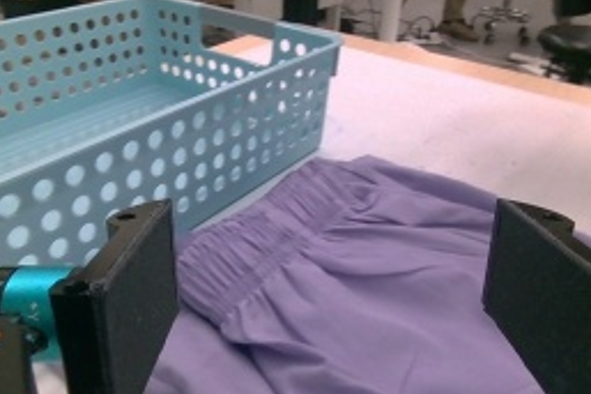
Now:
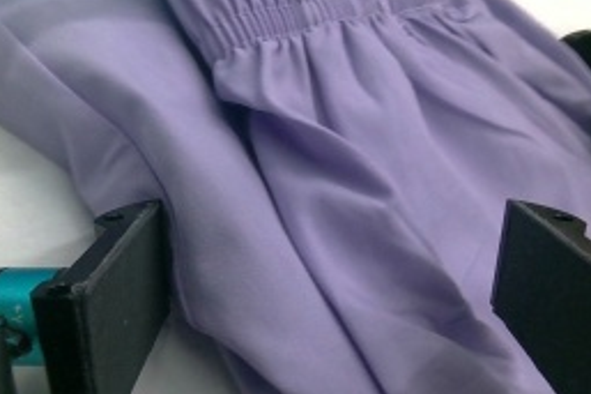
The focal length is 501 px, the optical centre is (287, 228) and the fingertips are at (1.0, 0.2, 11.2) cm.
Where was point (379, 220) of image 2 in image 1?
[323, 376]
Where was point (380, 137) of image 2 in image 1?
[321, 323]
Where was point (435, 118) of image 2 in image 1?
[362, 286]
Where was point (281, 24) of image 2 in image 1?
[246, 288]
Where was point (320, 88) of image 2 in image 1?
[280, 313]
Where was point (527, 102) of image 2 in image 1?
[429, 240]
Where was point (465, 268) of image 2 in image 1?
[401, 377]
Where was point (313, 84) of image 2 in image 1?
[275, 311]
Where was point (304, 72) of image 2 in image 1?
[268, 307]
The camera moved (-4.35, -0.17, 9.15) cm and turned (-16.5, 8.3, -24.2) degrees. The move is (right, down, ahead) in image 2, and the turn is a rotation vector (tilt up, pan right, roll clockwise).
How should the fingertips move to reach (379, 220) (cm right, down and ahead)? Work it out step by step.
Match in image 1: (323, 376)
Lens distortion: small
With the camera's turn undone = (323, 376) rotated by (16.5, -8.3, 24.2) degrees = (220, 219)
Shift in x = 220 - 379 = -159 px
Pixels from centre = 220 - 287 = -67 px
Depth = (focal length * move right - pixels from centre * move ahead) / shift = (501 * (-4.35) - (-67) * 9.15) / (-159) = (-2179.35 - (-613.05)) / (-159) = -1566.3 / (-159) = 9.9 cm
Right of the camera = (x - centre x) * depth / focal length = (379 - 287) * 9.9 / 501 = 1.8 cm
Down from the camera = (y - centre y) * depth / focal length = (220 - 228) * 9.9 / 501 = -0.2 cm
Offset = (right, down, depth) - fingertips = (1.8, -0.2, 9.9) - (1.0, 0.2, 11.2) = (0.8, -0.4, -1.3) cm
Between the fingers? yes
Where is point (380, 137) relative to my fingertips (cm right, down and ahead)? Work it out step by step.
Match in image 1: (321, 323)
Lens distortion: small
With the camera's turn undone = (321, 323) rotated by (16.5, -8.3, 24.2) degrees = (238, 172)
Shift in x = 238 - 380 = -142 px
Pixels from centre = 238 - 287 = -49 px
Depth = (focal length * move right - pixels from centre * move ahead) / shift = (501 * (-4.35) - (-49) * 9.15) / (-142) = (-2179.35 - (-448.35)) / (-142) = -1731 / (-142) = 12.2 cm
Right of the camera = (x - centre x) * depth / focal length = (380 - 287) * 12.2 / 501 = 2.3 cm
Down from the camera = (y - centre y) * depth / focal length = (137 - 228) * 12.2 / 501 = -2.2 cm
Offset = (right, down, depth) - fingertips = (2.3, -2.2, 12.2) - (1.0, 0.2, 11.2) = (1.3, -2.4, 1.0) cm
Between the fingers? no
